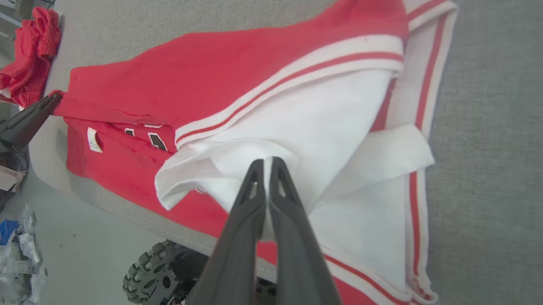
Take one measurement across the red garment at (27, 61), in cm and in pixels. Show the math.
Physical size ≈ 17.5 cm
Edges: (14, 102), (44, 8)
Apparent size = √((44 − 14)² + (102 − 8)²) = 99 px
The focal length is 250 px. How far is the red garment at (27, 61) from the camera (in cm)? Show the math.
Depth = focal length × physical size / apparent size = 250 × 17.5 / 99 = 44.2 cm
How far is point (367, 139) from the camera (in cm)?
13.6
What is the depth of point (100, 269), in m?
1.08
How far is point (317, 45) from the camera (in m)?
0.13
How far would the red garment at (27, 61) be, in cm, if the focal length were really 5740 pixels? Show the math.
Depth = focal length × physical size / apparent size = 5740 × 17.5 / 99 = 1014.6 cm
